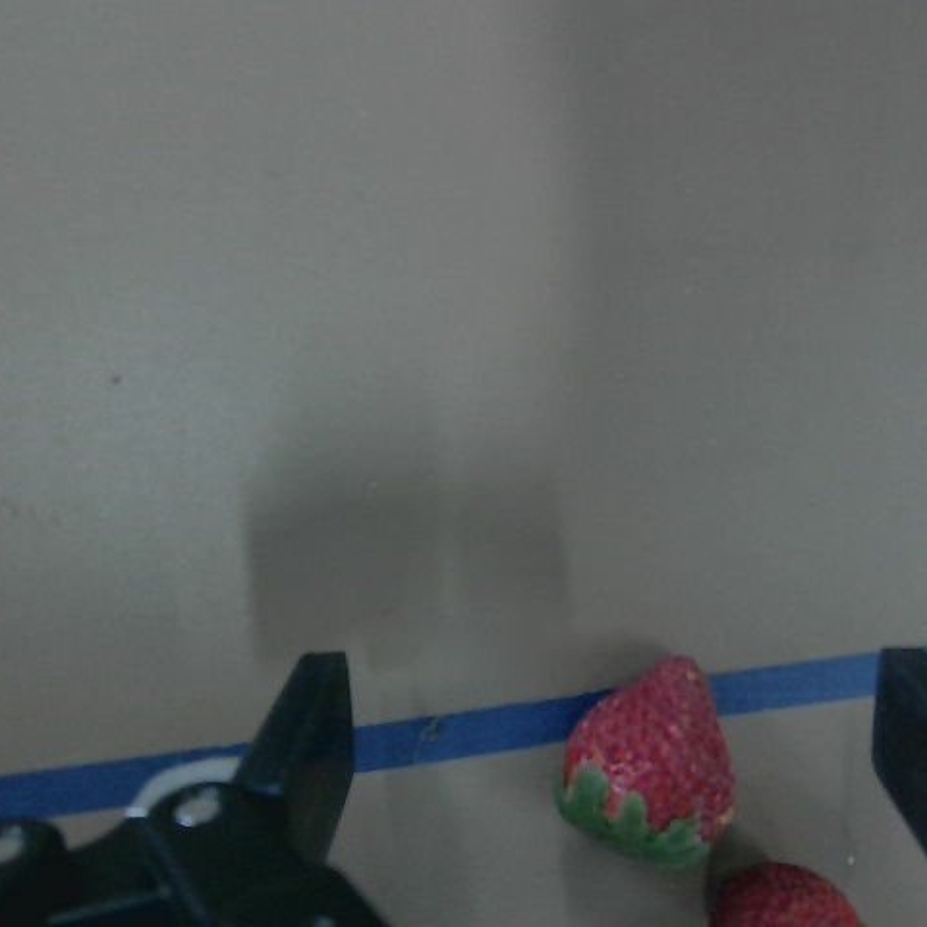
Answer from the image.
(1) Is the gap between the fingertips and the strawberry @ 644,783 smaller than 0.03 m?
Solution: yes
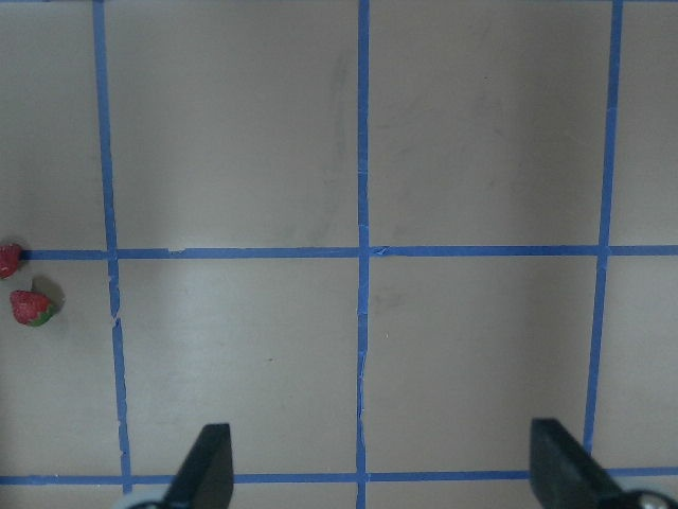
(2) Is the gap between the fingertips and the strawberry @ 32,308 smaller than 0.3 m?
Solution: no
